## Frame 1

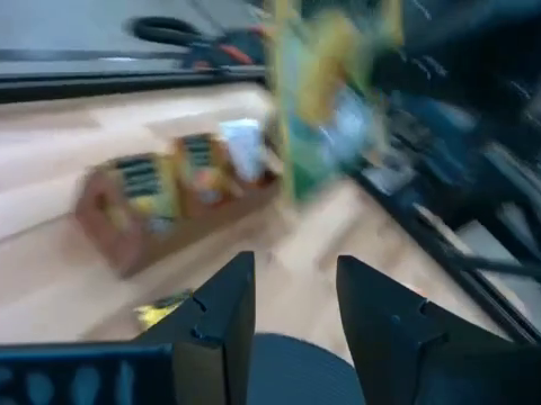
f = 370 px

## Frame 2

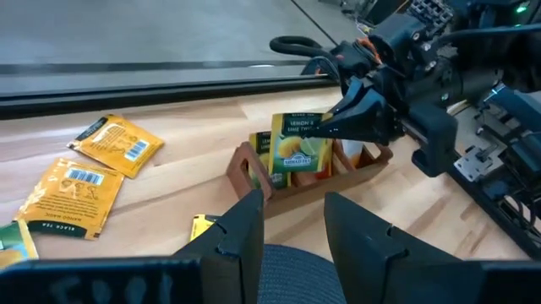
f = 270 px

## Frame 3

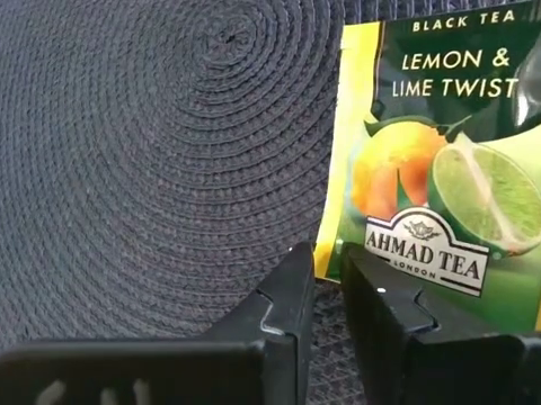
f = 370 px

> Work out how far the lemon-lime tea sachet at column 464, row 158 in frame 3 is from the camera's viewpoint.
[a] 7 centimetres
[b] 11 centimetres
a
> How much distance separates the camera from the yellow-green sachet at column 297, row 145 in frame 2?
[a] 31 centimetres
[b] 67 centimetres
a
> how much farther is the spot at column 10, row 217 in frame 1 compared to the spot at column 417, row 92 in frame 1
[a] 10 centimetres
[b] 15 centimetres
b
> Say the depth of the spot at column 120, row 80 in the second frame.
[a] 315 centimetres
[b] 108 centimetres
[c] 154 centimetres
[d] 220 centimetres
c
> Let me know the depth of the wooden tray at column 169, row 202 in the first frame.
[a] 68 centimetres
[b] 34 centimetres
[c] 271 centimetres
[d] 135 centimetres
b
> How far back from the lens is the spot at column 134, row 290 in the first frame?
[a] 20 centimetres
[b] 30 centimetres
b
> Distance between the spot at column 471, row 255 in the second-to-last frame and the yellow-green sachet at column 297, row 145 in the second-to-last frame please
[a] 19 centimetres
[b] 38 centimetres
b
